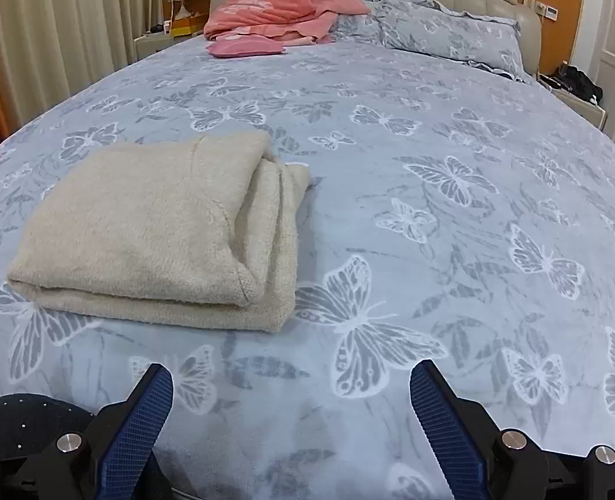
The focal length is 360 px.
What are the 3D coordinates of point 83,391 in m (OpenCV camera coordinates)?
(-0.165, 0.102, 0.209)

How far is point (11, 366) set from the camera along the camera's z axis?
215 mm

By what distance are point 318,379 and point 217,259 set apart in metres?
0.107

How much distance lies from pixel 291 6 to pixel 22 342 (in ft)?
4.963

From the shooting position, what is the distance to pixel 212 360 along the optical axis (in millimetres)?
241

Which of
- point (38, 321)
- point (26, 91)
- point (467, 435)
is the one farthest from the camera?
point (26, 91)

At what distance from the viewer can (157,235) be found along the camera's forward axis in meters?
0.246

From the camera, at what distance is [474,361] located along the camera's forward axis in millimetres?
250

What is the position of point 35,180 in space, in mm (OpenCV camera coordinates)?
(-416, -117, 428)

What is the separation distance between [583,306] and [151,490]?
42.1 centimetres

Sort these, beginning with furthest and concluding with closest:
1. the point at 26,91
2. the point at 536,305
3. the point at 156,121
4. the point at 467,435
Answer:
the point at 26,91 > the point at 156,121 > the point at 536,305 > the point at 467,435

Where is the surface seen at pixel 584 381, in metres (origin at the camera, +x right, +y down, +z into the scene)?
(0.250, 0.110, 0.231)

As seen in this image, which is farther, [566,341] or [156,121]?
[156,121]

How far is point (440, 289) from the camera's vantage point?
1.001 ft

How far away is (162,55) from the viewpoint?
1067 mm

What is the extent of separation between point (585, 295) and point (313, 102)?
564 mm

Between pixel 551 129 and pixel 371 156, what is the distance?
66.6 centimetres

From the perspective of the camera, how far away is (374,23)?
1.300m

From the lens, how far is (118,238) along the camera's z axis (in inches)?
9.50

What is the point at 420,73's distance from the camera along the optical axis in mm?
981

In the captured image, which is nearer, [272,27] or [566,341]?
[566,341]

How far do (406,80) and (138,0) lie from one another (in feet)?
6.093
